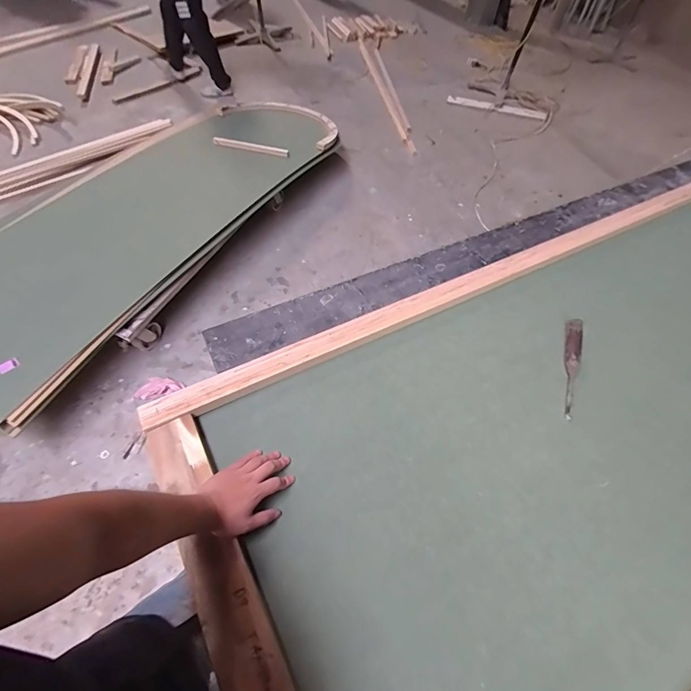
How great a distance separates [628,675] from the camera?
517 mm

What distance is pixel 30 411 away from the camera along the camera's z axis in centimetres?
127.0

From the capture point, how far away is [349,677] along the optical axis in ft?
1.672

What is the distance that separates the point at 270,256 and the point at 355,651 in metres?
1.710

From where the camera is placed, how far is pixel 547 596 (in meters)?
0.561

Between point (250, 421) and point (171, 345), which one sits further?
point (171, 345)

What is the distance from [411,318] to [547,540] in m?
0.465

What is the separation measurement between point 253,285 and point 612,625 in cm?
170.5

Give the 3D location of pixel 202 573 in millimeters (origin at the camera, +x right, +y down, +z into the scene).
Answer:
(-200, 320, 540)

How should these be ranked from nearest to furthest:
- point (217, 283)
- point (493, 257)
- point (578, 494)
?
point (578, 494)
point (493, 257)
point (217, 283)

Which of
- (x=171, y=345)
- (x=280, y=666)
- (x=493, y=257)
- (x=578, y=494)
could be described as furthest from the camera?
(x=171, y=345)

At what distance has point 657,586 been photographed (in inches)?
22.43

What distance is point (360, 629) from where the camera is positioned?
0.544m

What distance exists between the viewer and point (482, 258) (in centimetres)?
99.5

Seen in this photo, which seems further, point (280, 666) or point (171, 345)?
point (171, 345)

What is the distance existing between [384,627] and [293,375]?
1.396 ft

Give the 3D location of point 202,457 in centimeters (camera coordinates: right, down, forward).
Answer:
(-23.8, 18.7, 64.0)

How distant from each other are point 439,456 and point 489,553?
16.2 centimetres

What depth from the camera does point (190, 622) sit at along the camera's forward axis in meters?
0.559

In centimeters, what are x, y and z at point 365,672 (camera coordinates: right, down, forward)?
(2.7, 43.7, 51.4)

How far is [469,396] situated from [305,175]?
5.952ft

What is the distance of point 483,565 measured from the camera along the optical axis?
586 millimetres

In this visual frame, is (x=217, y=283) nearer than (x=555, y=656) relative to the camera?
No
